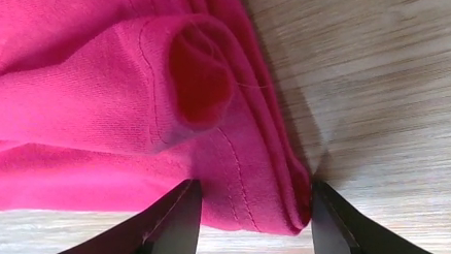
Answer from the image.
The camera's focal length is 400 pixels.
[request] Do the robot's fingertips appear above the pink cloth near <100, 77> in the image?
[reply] no
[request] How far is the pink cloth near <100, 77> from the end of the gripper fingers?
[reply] 6.5 centimeters
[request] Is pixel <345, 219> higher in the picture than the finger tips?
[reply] no
